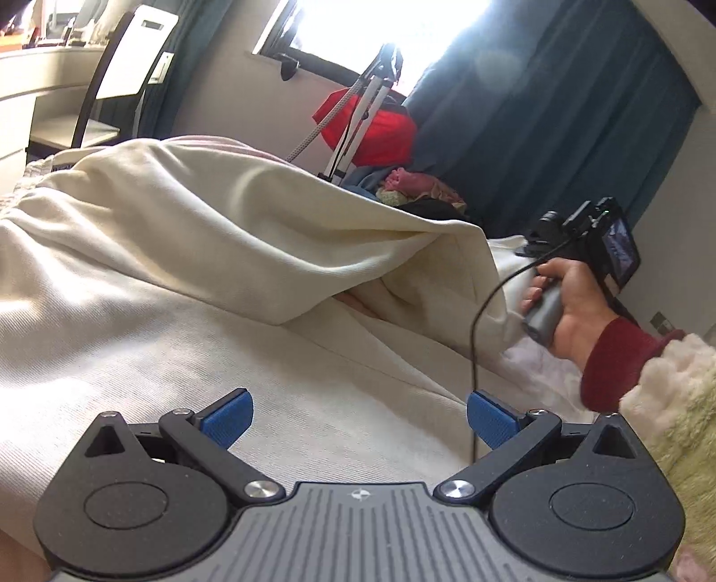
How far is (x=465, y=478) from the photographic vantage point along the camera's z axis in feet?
0.212

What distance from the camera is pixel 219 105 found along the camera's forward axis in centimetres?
135.2

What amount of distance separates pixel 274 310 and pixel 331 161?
0.948 m

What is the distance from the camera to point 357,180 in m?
1.426

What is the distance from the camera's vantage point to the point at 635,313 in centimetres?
140.3

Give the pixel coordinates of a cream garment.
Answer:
[188, 250]

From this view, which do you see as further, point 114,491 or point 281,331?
point 281,331

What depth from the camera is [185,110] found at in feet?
4.413

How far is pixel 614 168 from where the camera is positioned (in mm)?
1367

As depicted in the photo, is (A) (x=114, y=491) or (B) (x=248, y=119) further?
(B) (x=248, y=119)

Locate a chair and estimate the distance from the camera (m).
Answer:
(125,85), 0.779 m

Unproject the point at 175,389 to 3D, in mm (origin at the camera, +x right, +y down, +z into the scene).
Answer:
(-105, 44, 164)

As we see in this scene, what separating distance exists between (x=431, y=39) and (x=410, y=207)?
1.029 metres

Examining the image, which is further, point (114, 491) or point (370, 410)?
point (370, 410)

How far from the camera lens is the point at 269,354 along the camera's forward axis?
232 millimetres

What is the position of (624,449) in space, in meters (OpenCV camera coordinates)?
(0.074, 0.039, 0.065)

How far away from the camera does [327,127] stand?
1159mm

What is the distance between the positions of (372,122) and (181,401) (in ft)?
4.121

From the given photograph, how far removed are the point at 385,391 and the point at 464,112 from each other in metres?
1.523
